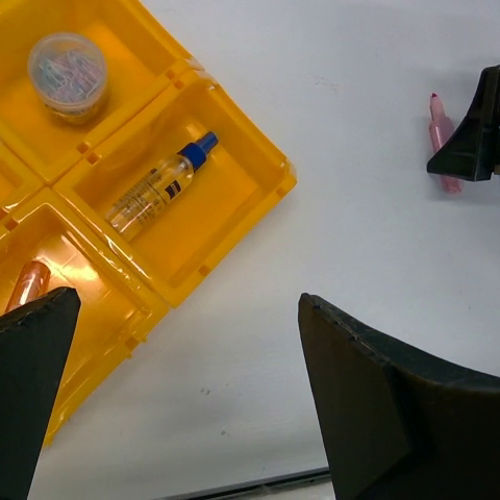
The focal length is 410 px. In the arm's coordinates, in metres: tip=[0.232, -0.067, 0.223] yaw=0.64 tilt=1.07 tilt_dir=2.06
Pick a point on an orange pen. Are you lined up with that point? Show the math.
Orange pen: pixel (33, 276)
Going straight down, the gripper lands at: (137, 310)
Gap right in the picture ~ -0.077 m
Gap up in the picture ~ 0.026 m
Picture right, in the arm's axes = (cos(yaw), sin(yaw)) = (cos(0.64), sin(0.64)) = (0.802, 0.597)
Picture up, in the arm's axes = (-sin(yaw), cos(yaw)) = (-0.597, 0.802)
Move = gap right * picture right + gap up * picture up = -0.077 * (0.802, 0.597) + 0.026 * (-0.597, 0.802) = (-0.077, -0.025) m
Target = tip + move = (0.232, -0.067) + (-0.077, -0.025) = (0.155, -0.092) m
Distance to move = sqrt((-0.077)**2 + (-0.025)**2) = 0.081 m
Lined up (within 0.02 m)? 0.081 >= 0.02, so no
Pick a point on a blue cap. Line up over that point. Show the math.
Blue cap: pixel (198, 150)
Going straight down, the gripper lands at: (137, 310)
Gap right in the picture ~ 0.051 m
Gap up in the picture ~ 0.140 m
Picture right, in the arm's axes = (cos(yaw), sin(yaw)) = (cos(0.64), sin(0.64)) = (0.802, 0.597)
Picture up, in the arm's axes = (-sin(yaw), cos(yaw)) = (-0.597, 0.802)
Move = gap right * picture right + gap up * picture up = 0.051 * (0.802, 0.597) + 0.140 * (-0.597, 0.802) = (-0.043, 0.143) m
Target = tip + move = (0.232, -0.067) + (-0.043, 0.143) = (0.189, 0.076) m
Distance to move = sqrt((-0.043)**2 + 0.143**2) = 0.149 m
Lined up before the move (within 0.02 m)? 0.149 >= 0.02, so no
